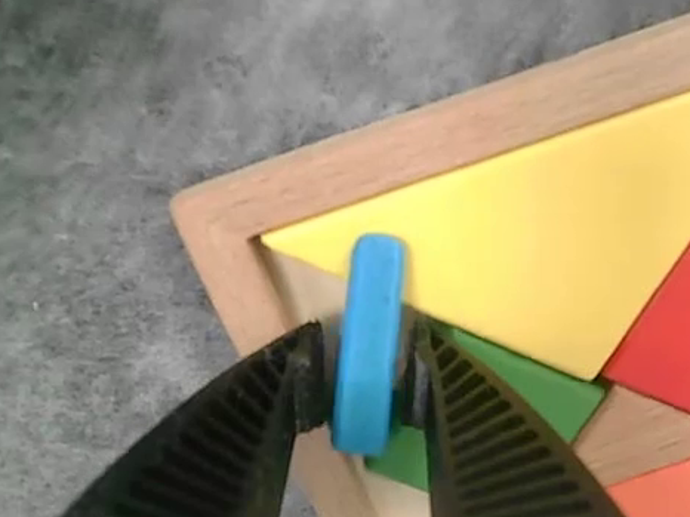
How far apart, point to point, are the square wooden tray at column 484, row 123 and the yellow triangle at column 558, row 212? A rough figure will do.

Around 2 centimeters.

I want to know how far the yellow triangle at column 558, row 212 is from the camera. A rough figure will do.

Around 12 centimeters.

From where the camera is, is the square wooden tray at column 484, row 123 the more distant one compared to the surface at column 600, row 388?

Nope.

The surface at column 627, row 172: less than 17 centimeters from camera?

Yep.

